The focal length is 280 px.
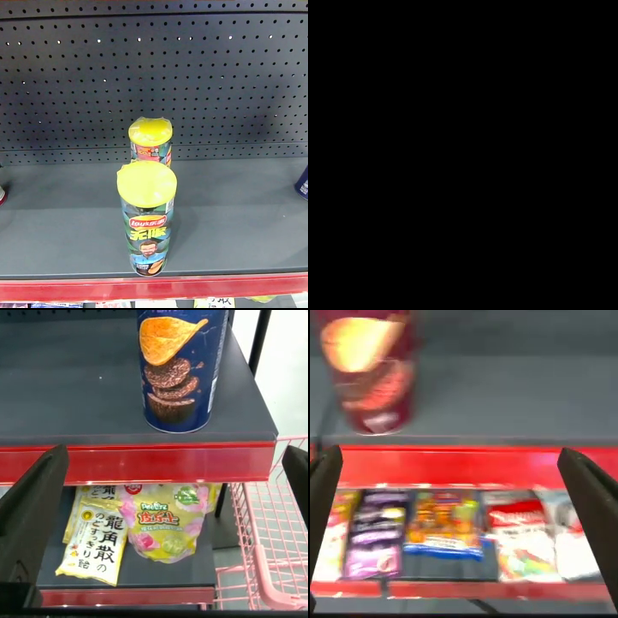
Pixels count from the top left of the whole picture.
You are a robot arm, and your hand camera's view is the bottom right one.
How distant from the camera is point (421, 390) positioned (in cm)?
28.8

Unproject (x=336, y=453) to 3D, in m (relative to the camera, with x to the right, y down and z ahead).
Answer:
(-0.056, -0.005, 0.117)

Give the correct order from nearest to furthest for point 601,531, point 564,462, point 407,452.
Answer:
1. point 601,531
2. point 564,462
3. point 407,452

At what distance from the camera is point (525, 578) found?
1.903 feet

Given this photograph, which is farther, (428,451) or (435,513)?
(435,513)

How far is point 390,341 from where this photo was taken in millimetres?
188

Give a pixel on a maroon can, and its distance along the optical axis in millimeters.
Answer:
(368, 369), 195 millimeters

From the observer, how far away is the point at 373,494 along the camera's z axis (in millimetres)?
650

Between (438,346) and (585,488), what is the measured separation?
0.29 meters

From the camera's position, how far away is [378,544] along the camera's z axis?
0.58 meters

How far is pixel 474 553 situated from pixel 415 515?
14.9 centimetres

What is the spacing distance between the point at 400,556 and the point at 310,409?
0.40 metres

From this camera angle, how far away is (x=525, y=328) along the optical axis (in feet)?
1.28

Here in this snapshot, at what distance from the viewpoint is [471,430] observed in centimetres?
25.2

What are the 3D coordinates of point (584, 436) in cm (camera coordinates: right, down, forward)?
(10.4, -2.4, 25.9)

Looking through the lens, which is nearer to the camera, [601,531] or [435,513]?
[601,531]

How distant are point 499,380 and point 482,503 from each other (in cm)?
38.7

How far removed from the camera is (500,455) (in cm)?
24.3
